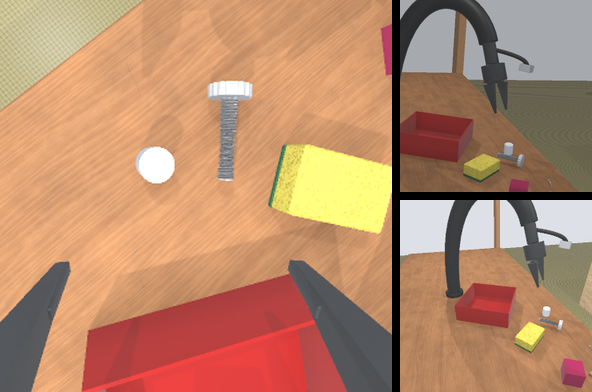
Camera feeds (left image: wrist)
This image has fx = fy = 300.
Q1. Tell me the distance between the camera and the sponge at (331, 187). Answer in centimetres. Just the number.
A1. 27.0

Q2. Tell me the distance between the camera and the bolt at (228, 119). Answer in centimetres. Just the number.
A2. 26.4

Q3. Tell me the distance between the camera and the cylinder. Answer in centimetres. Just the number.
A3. 24.6

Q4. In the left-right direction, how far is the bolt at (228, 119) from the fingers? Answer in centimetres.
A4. right: 5.2

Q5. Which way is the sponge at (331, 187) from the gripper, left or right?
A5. right

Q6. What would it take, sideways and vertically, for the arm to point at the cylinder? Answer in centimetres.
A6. left: 1.2, then up: 0.4

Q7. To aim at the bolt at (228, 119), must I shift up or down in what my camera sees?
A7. up

